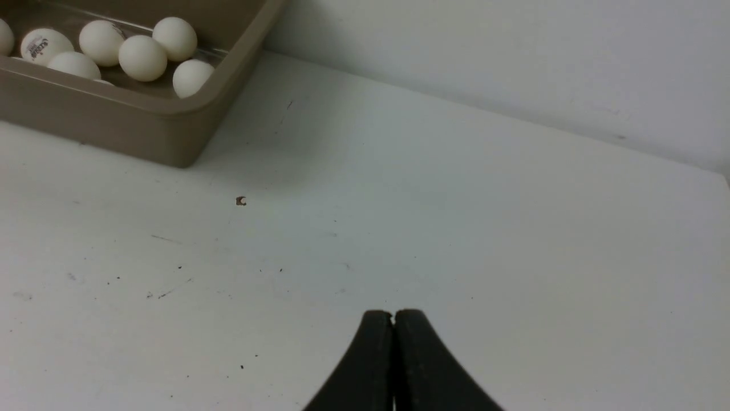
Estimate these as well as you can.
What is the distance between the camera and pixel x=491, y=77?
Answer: 53.4 cm
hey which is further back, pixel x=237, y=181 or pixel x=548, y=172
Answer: Pixel x=548, y=172
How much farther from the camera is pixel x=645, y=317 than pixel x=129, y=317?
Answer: 8.0 cm
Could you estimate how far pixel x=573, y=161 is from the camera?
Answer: 53.2 cm
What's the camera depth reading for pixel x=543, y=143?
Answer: 54.3 cm
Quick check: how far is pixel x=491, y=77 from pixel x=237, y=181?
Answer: 27.9 cm
